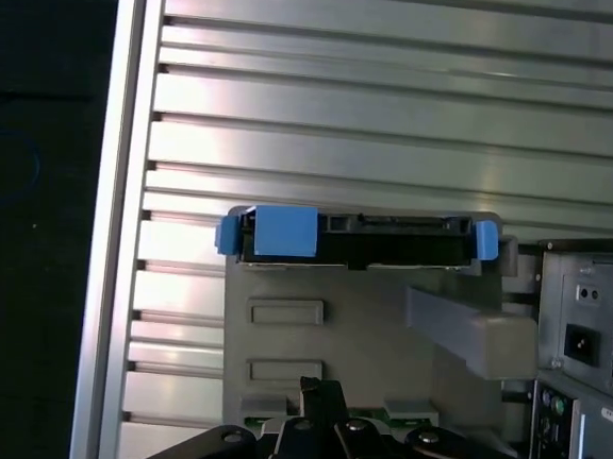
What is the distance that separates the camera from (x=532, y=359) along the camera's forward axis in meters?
0.192

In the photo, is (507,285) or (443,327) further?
(507,285)

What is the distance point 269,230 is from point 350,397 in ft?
0.660

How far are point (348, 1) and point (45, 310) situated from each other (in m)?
1.125

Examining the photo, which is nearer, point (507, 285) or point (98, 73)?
point (507, 285)

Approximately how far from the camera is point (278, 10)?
33.9 cm

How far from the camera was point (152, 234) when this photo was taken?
1.079 ft

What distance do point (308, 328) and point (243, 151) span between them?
148mm

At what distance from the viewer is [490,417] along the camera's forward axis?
1.078ft

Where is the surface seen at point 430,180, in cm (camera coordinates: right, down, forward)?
(10.0, -4.0, 34.1)

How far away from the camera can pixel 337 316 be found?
12.75 inches

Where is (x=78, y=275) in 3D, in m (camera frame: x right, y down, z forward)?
(-0.609, 0.123, 1.101)

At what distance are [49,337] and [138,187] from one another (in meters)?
0.995

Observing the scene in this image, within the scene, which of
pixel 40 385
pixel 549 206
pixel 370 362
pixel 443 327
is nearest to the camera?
pixel 443 327

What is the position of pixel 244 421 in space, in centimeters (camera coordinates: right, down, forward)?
(-4.4, 13.7, 29.7)

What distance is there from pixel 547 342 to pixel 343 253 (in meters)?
0.241

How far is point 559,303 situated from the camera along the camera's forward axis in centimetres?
32.8

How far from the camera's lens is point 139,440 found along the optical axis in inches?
12.67

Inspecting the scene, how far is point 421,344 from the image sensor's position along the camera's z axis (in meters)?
0.328

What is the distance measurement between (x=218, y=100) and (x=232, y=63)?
33mm

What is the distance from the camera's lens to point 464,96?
1.134 feet

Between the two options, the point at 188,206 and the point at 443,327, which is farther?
the point at 188,206

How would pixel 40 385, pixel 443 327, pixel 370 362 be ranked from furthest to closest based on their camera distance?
pixel 40 385
pixel 370 362
pixel 443 327
